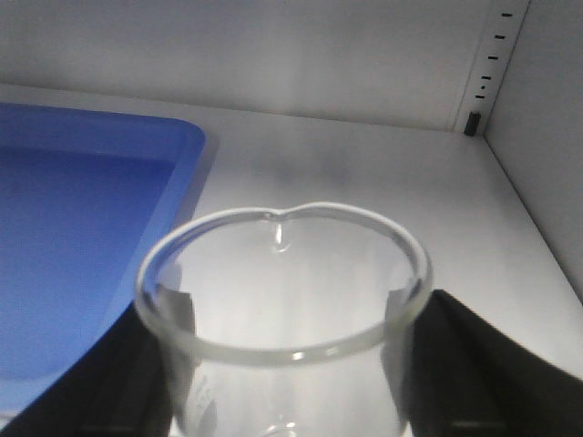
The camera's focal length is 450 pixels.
**Question:** The spot at [305, 351] or the spot at [257, 272], which one's closer? Answer in a sentence.
**Answer:** Between the spot at [257, 272] and the spot at [305, 351], the one closer to the camera is the spot at [305, 351].

**Question:** Report the depth value at the spot at [482, 353]. Answer in a sentence.
**Answer:** The z-distance from the camera to the spot at [482, 353] is 7.7 cm.

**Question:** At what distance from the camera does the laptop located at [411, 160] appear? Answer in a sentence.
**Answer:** I can't find the laptop in this picture.

